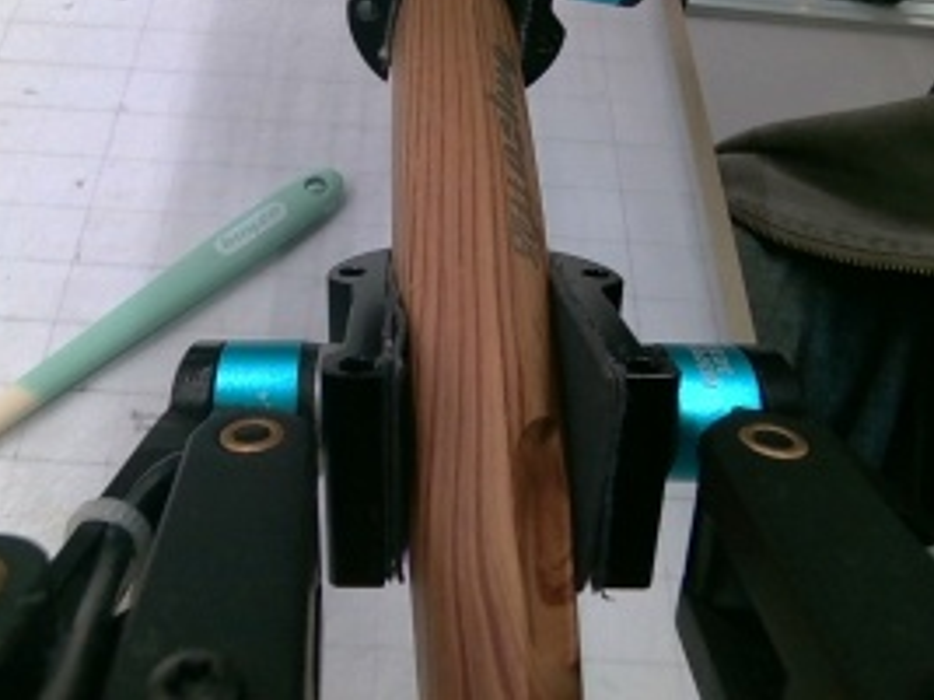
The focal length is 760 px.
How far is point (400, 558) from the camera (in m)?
0.08
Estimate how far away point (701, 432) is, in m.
0.08
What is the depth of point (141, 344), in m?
0.21
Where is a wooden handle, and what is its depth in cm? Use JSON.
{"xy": [477, 295], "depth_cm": 8.7}
